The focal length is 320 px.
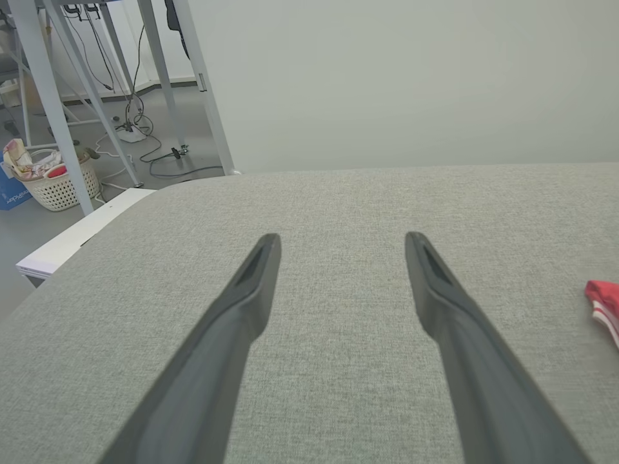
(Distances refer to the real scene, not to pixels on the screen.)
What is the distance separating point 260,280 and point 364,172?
1.173ft

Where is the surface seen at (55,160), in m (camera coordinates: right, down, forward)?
(-1.036, -0.293, 1.309)

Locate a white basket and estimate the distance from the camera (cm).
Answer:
(56, 184), 123.9 cm

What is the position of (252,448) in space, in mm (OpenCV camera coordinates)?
(-31, 117, 173)

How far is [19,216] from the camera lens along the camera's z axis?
1.352m

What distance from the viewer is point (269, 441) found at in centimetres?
17.5

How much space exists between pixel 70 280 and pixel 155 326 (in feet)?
0.466

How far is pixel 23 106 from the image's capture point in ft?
6.265

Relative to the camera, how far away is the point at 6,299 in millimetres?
937

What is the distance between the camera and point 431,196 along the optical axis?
13.16 inches

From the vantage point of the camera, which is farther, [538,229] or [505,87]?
[505,87]

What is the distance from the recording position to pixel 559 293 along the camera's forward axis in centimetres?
21.1

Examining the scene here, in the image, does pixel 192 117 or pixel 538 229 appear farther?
pixel 192 117

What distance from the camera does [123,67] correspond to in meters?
2.193

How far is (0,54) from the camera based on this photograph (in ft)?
6.403

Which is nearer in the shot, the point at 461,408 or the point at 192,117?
the point at 461,408

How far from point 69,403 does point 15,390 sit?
0.052m
